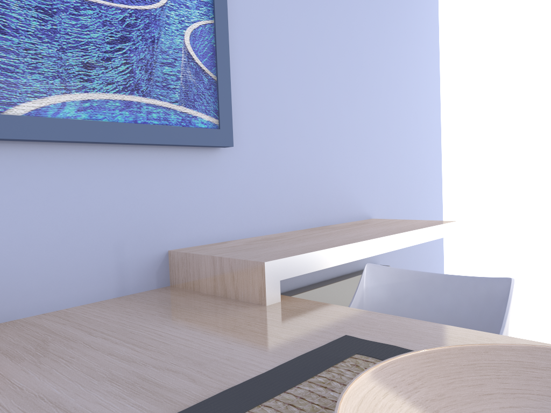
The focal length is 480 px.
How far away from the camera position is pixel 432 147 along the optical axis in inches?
122

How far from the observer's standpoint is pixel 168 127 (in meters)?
1.54

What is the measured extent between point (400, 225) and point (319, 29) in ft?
3.21

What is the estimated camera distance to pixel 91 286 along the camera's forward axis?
56.3 inches

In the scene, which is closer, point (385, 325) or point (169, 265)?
point (385, 325)

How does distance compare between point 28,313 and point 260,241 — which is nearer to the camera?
point 28,313

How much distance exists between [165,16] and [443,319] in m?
1.26

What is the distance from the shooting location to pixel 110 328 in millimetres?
1162

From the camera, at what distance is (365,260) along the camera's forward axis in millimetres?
2522

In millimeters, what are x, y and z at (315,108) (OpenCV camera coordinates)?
(183, -453, 2202)

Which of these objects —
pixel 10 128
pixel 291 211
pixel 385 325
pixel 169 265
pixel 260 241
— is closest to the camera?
pixel 385 325

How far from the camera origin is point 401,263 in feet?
9.20

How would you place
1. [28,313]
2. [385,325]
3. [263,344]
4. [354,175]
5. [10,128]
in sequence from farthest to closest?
[354,175], [28,313], [10,128], [385,325], [263,344]

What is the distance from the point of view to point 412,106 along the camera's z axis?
9.47ft

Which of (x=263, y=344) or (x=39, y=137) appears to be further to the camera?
(x=39, y=137)

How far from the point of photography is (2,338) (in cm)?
112

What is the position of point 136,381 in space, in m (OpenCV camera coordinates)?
(-0.24, 0.31, 0.84)

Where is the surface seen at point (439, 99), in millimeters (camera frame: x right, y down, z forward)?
(1084, -710, 3158)

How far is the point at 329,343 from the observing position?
99cm

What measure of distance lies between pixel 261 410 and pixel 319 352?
250 mm

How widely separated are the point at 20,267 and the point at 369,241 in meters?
1.10

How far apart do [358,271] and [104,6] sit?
1671 mm

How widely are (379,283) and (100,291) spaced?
2.81 feet
